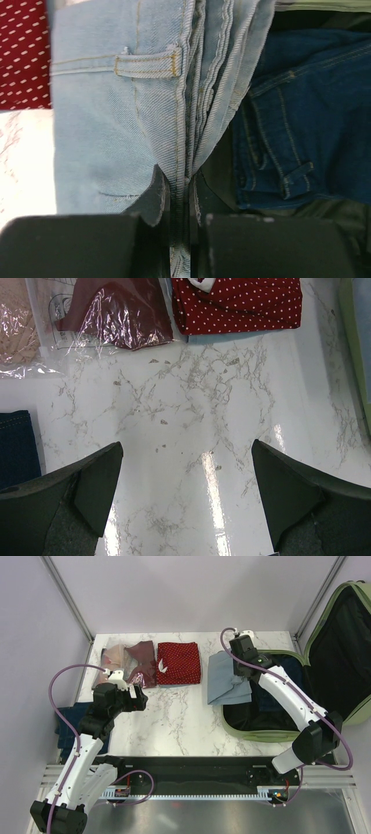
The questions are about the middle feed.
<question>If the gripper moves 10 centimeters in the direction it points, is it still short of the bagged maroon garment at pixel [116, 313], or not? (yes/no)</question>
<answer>yes</answer>
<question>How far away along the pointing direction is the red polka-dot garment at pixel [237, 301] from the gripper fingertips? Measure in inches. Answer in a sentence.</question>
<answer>In the gripper's forward direction, the gap from the tips to the red polka-dot garment at pixel [237, 301] measures 9.9 inches.</answer>
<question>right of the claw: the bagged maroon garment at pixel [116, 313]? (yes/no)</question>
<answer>no</answer>
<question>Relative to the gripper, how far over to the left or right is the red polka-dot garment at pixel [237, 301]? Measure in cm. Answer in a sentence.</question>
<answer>In the left-right direction, the red polka-dot garment at pixel [237, 301] is displaced from the claw by 7.2 centimeters right.</answer>
